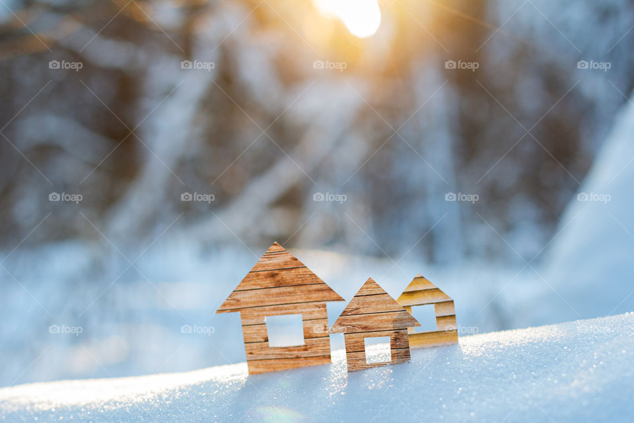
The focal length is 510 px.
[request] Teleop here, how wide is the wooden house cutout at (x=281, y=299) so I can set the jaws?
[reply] 0.088 m
